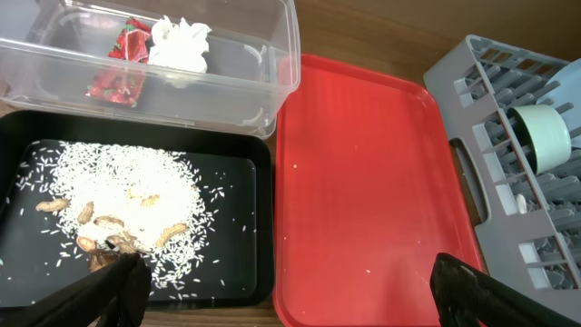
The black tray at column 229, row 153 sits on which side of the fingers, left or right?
left
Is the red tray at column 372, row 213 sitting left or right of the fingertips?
right
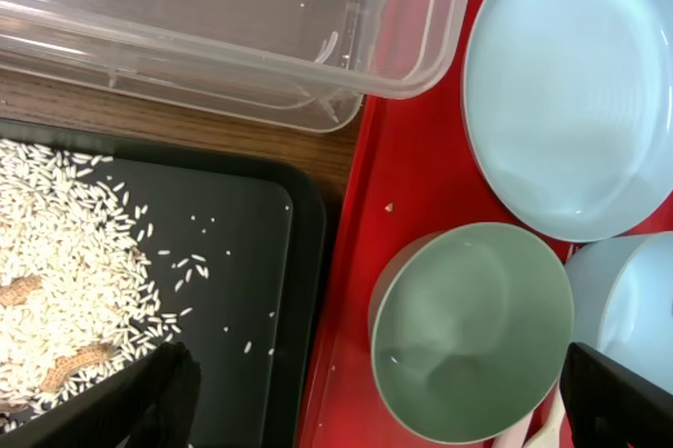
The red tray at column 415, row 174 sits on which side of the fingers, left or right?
right
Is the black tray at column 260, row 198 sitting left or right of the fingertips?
left
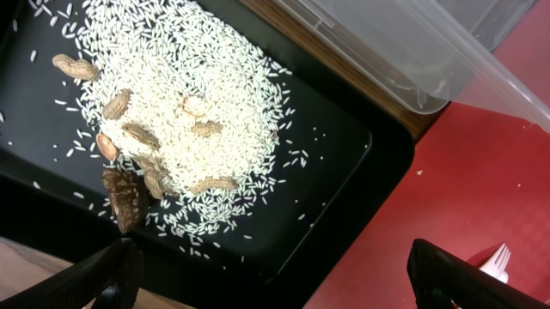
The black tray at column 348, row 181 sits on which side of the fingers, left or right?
right
